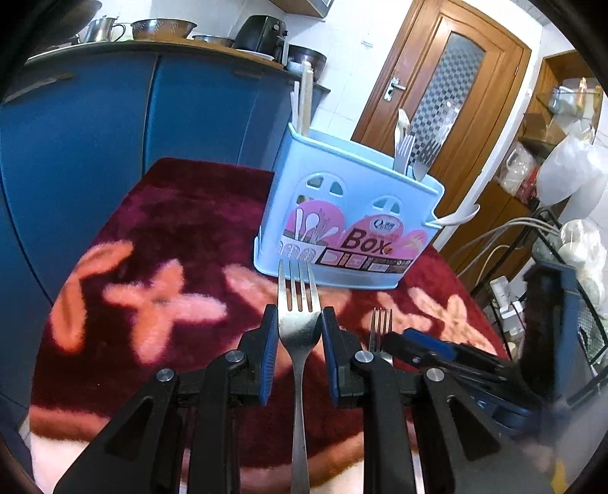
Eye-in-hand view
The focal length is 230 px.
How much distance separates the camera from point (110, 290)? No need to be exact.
around 6 in
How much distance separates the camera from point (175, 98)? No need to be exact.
around 17 in
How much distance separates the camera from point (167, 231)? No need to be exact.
around 9 in
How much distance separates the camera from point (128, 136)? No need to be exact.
around 15 in
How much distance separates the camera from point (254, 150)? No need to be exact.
around 39 in
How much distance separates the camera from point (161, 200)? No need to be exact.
around 10 in
